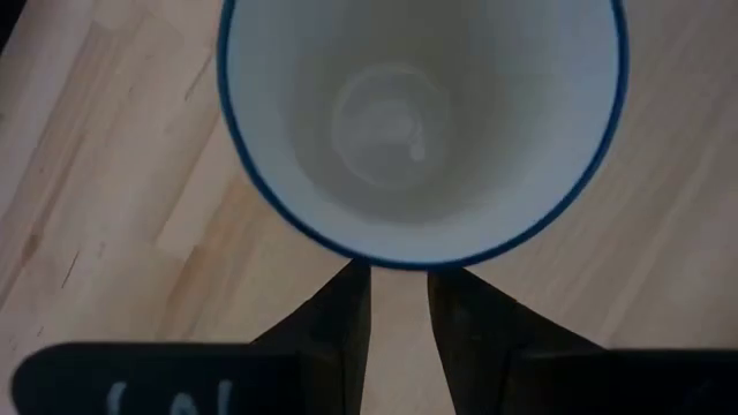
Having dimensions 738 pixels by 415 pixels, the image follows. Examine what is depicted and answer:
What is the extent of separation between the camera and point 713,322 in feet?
0.78

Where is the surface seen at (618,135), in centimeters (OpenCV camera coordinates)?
(12.1, -3.7, 18.2)

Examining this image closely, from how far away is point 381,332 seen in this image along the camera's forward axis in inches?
7.54

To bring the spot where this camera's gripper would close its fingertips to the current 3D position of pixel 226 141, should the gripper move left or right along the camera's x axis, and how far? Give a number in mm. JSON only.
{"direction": "left", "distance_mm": 97}

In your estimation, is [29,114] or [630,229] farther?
[29,114]

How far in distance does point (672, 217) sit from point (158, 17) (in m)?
0.30

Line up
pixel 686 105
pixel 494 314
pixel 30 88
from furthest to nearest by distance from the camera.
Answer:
pixel 30 88
pixel 686 105
pixel 494 314

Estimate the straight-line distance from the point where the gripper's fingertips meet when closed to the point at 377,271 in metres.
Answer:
0.08

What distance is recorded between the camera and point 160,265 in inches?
9.05

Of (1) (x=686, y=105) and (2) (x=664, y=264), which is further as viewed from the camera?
(2) (x=664, y=264)

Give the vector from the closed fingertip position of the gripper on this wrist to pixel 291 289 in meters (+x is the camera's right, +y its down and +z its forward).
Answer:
(-0.051, 0.021, 0.081)

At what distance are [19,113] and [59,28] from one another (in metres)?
0.06

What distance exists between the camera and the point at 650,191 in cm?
18.4

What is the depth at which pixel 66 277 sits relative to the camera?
231mm

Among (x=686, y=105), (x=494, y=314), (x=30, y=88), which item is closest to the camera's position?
(x=494, y=314)

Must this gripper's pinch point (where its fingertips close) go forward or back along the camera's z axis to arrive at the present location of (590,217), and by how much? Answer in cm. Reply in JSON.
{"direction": "forward", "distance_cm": 7.6}

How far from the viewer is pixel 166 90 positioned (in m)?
0.22

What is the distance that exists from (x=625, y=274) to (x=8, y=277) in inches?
14.14

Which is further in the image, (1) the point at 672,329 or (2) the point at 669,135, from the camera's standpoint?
(1) the point at 672,329

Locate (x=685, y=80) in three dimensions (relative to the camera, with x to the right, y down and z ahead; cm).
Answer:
(15.3, -6.4, 18.0)

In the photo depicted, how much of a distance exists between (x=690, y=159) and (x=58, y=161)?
35.1 cm

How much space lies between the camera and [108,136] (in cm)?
22.3

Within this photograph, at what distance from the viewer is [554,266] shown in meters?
0.19

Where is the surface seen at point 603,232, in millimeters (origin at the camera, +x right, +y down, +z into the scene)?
(116, 11, 186)

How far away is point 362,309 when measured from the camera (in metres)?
0.08

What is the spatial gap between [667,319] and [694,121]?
130 mm

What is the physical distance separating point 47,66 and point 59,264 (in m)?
0.12
